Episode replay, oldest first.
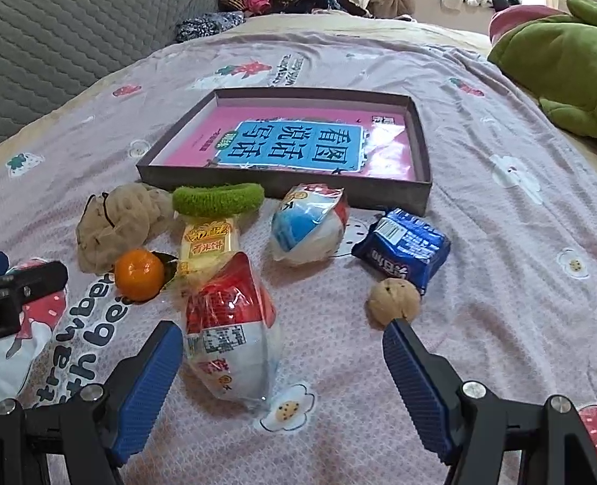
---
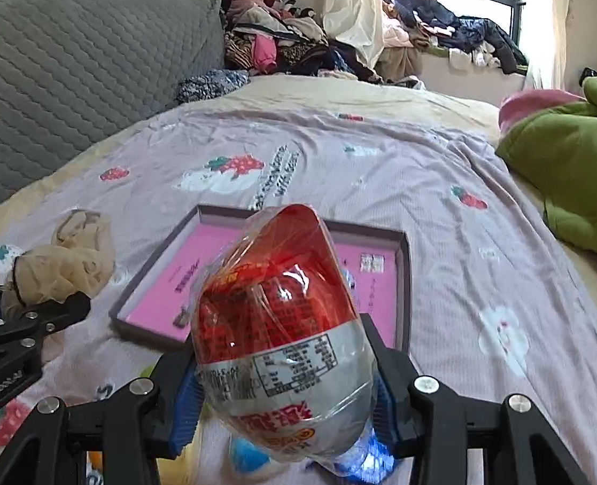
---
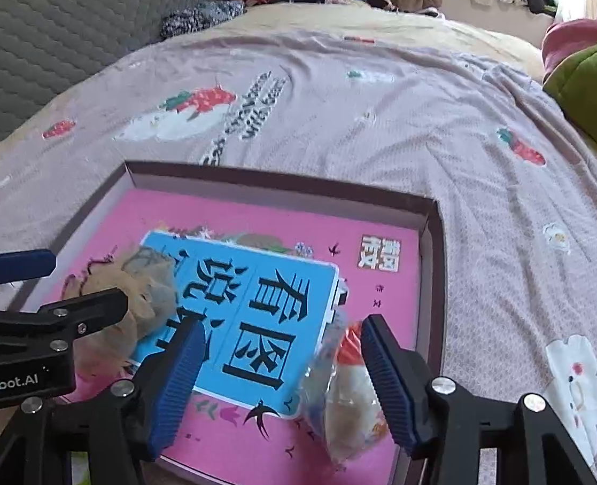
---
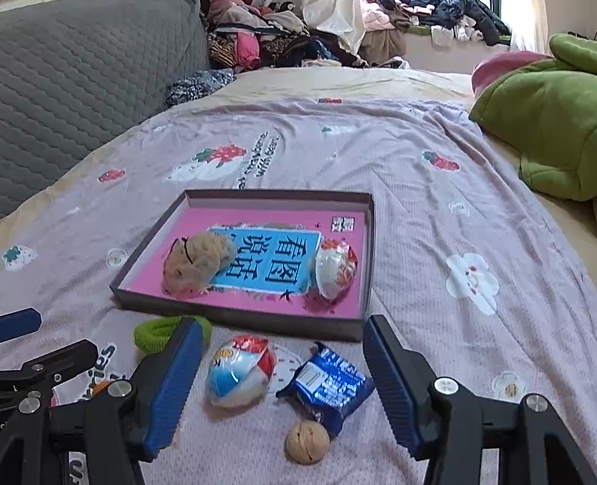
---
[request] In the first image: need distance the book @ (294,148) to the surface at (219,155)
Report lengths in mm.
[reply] 89mm
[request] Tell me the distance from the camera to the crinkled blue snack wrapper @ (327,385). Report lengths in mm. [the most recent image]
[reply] 247mm
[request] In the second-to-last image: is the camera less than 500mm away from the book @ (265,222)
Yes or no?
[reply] yes
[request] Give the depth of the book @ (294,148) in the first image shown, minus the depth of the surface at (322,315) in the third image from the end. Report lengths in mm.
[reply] 294mm
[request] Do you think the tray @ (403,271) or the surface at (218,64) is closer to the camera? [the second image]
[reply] the tray @ (403,271)
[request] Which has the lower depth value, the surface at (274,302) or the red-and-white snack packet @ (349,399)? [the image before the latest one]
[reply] the red-and-white snack packet @ (349,399)
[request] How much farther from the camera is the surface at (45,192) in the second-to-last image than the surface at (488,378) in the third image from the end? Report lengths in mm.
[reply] 49mm
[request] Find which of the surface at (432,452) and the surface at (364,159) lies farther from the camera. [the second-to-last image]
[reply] the surface at (364,159)
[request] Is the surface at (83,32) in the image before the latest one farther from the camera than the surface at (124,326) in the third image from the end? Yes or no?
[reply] yes
